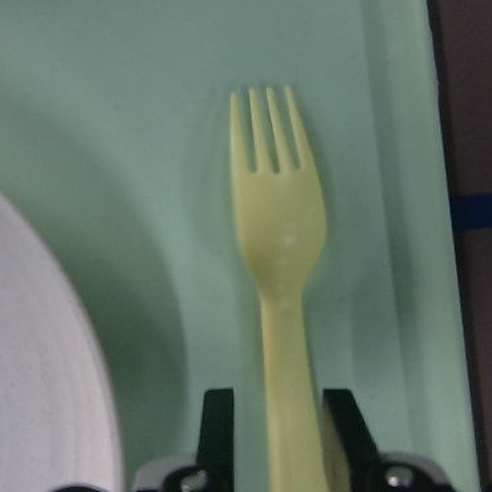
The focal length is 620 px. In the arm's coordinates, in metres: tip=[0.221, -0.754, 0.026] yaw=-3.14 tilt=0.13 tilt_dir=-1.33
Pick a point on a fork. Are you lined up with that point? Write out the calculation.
Fork: pixel (278, 200)
Spot straight below the gripper: (277, 418)
Gap right in the image: about 0.002 m
Gap up in the image: about 0.059 m
Image right, in the arm's axes = (cos(yaw), sin(yaw)) = (cos(-3.14), sin(-3.14)) = (-1.000, -0.002)
Image up, in the arm's axes = (-sin(yaw), cos(yaw)) = (0.002, -1.000)
Move = gap right * image right + gap up * image up = 0.002 * (-1.000, -0.002) + 0.059 * (0.002, -1.000) = (-0.002, -0.059) m
New position = tip + move = (0.221, -0.754) + (-0.002, -0.059) = (0.219, -0.813) m
Distance to move = sqrt((-0.002)^2 + (-0.059)^2) = 0.059 m
Lined up (within 0.02 m)? 0.059 >= 0.02, so no
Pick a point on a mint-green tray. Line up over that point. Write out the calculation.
Mint-green tray: pixel (67, 31)
Spot straight below the gripper: (277, 418)
Gap right in the image: about -0.057 m
Gap up in the image: about 0.108 m
Image right, in the arm's axes = (cos(yaw), sin(yaw)) = (cos(-3.14), sin(-3.14)) = (-1.000, -0.002)
Image up, in the arm's axes = (-sin(yaw), cos(yaw)) = (0.002, -1.000)
Move = gap right * image right + gap up * image up = -0.057 * (-1.000, -0.002) + 0.108 * (0.002, -1.000) = (0.057, -0.108) m
New position = tip + move = (0.221, -0.754) + (0.057, -0.108) = (0.278, -0.862) m
Distance to move = sqrt(0.057^2 + (-0.108)^2) = 0.122 m
Already lined up (within 0.02 m)? 0.122 >= 0.02, so no
